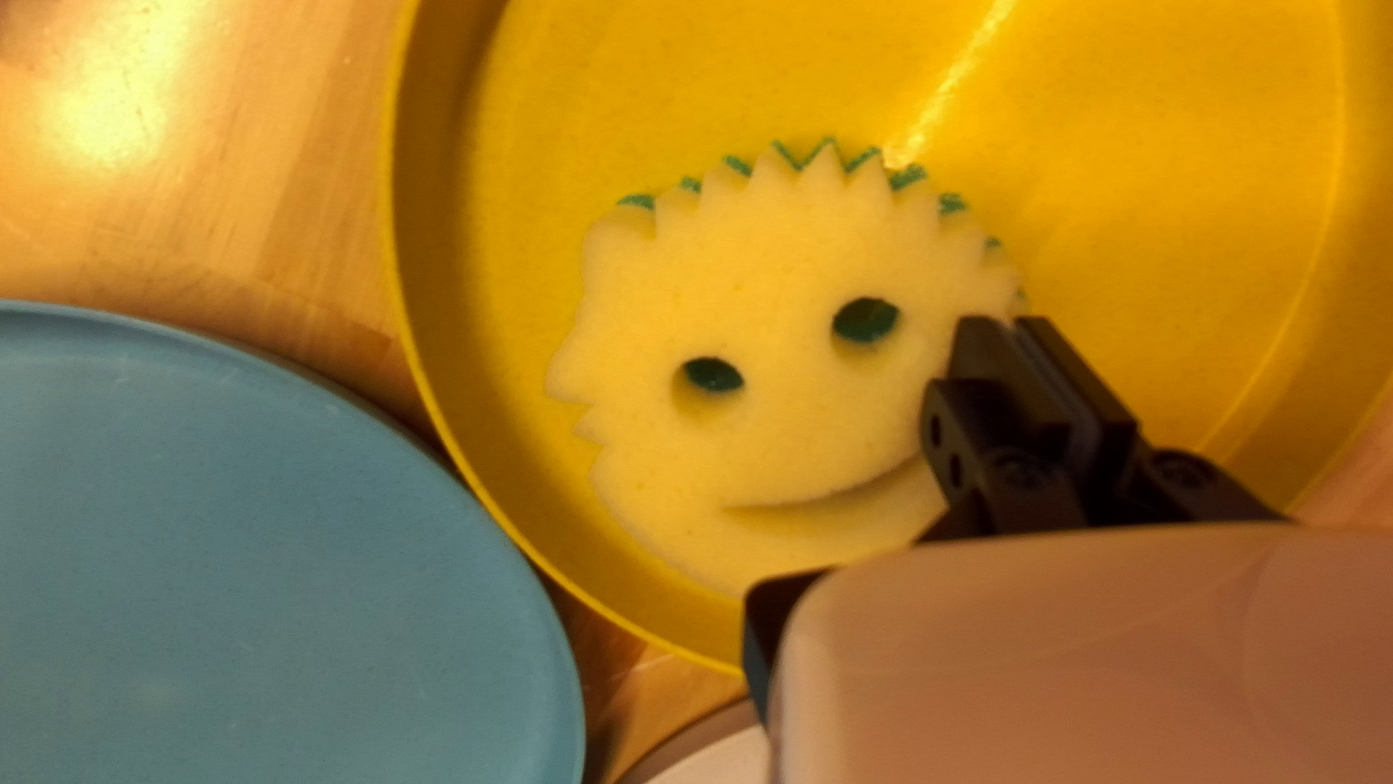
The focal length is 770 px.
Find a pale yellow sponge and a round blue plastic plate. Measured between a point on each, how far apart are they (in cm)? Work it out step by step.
Pale yellow sponge: at (786, 279), depth: about 15.2 cm
Round blue plastic plate: at (278, 619), depth: about 22.1 cm
Offset in the image plane: about 16.3 cm
Depth offset = 22.1 - 15.2 = 6.9 cm
Straight-line distance = sqrt(offset in the image plane^2 + depth offset^2) = sqrt(16.3^2 + 6.9^2) = 17.7 cm
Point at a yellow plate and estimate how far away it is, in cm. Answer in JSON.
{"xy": [1153, 134], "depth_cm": 18.8}
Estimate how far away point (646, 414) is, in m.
0.164
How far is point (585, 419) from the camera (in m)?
0.166
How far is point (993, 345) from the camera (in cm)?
13.7
